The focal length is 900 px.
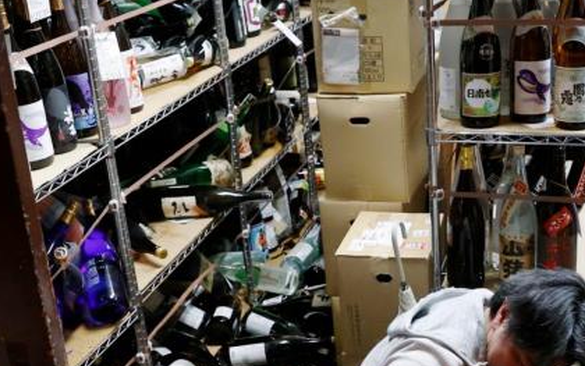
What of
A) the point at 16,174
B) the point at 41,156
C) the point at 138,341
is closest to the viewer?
the point at 16,174

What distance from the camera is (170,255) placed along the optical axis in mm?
3164

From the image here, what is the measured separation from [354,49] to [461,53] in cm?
54

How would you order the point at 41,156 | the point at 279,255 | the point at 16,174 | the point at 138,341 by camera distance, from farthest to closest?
1. the point at 279,255
2. the point at 138,341
3. the point at 41,156
4. the point at 16,174

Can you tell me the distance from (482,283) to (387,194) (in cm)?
51

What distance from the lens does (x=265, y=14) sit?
4.20 meters

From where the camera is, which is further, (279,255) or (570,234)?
(279,255)

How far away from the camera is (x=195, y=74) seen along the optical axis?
11.5 feet

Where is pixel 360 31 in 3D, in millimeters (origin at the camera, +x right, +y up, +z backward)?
(243, 533, -3250)

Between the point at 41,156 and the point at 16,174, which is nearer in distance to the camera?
the point at 16,174

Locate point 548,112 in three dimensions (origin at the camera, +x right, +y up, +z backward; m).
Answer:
(0.78, 0.22, -2.71)

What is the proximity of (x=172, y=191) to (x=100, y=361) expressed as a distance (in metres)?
0.72

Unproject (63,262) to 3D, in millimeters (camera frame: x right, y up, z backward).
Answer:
(-636, -228, -2660)

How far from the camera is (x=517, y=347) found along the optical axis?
1.76m

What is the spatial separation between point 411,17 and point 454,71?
492mm

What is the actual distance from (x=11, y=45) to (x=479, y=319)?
1.47 metres

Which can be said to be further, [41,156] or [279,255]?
[279,255]

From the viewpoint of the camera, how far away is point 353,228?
320cm

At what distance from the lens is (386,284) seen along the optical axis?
2983 millimetres

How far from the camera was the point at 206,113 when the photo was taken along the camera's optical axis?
151 inches

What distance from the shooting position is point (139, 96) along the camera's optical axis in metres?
3.05

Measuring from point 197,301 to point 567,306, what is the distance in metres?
2.20

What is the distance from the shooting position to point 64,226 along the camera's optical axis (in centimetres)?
273
